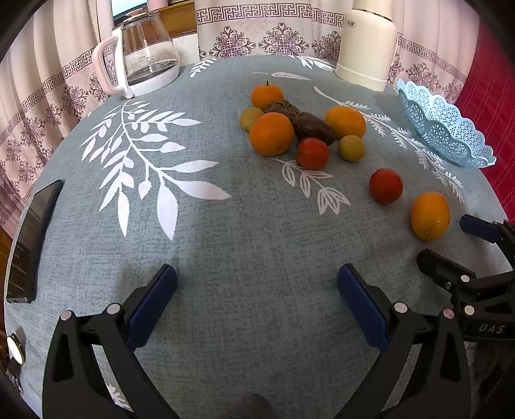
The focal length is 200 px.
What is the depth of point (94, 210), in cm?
14.1
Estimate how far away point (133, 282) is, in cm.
10.6
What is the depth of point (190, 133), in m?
0.199
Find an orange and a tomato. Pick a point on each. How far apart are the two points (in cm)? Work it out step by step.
Orange: at (272, 134), depth: about 15.1 cm
Tomato: at (312, 150), depth: about 14.9 cm
Offset in the image plane: about 3.4 cm
Depth offset = 15.1 - 14.9 = 0.2 cm
Straight-line distance = sqrt(offset in the image plane^2 + depth offset^2) = sqrt(3.4^2 + 0.2^2) = 3.4 cm
